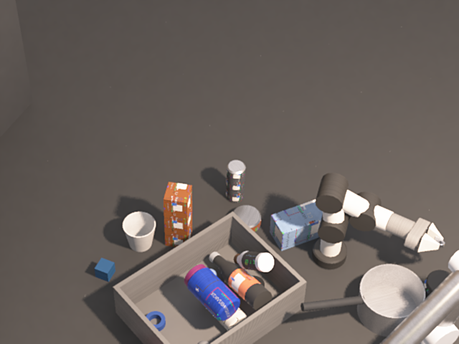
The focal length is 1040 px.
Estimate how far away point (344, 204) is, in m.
2.711
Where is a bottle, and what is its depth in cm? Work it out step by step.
Pixel: (254, 261)
Endpoints: (252, 270), (254, 252)
Apparent span = sqrt((254 - 252)**2 + (270 - 252)**2) = 18 px
True span ~ 4.7 cm
Depth = focal length * true span / apparent span = 1040 * 4.7 / 18 = 271.6 cm
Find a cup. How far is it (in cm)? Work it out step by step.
Pixel: (139, 231)
Endpoints: (139, 212), (139, 251)
Apparent span = 251 - 212 = 39 px
True span ~ 10.9 cm
Depth = focal length * true span / apparent span = 1040 * 10.9 / 39 = 290.7 cm
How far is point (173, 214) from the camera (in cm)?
280.5
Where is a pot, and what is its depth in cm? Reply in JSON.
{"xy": [381, 298], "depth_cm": 280.9}
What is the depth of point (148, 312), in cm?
276.7
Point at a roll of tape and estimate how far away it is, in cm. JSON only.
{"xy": [159, 317], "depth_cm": 274.2}
